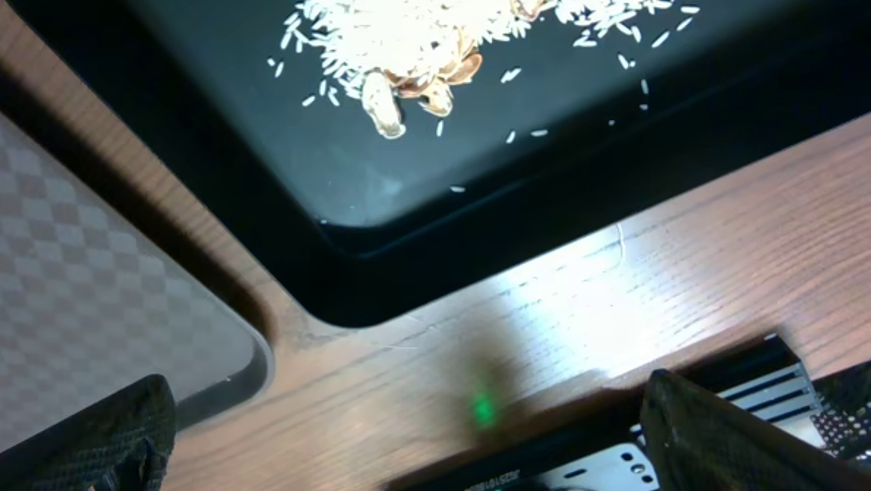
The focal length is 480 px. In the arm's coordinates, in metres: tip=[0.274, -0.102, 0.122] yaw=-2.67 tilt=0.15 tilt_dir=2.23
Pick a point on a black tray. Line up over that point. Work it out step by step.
Black tray: pixel (759, 76)
Spot straight below the gripper: (391, 154)
Gap right in the picture ≈ 0.143 m
Gap up in the picture ≈ 0.036 m
Picture right, in the arm's axes = (cos(yaw), sin(yaw)) = (cos(-2.67), sin(-2.67)) = (-0.891, -0.454)
Picture up, in the arm's axes = (-sin(yaw), cos(yaw)) = (0.454, -0.891)
Move = gap right · picture right + gap up · picture up = 0.143 · (-0.891, -0.454) + 0.036 · (0.454, -0.891) = (-0.111, -0.097) m
Goal = tip + move = (0.274, -0.102) + (-0.111, -0.097) = (0.163, -0.199) m
Length of the move = √((-0.111)² + (-0.097)²) = 0.147 m
Lined up before moving (within 0.02 m)? 0.147 ≥ 0.02, so no
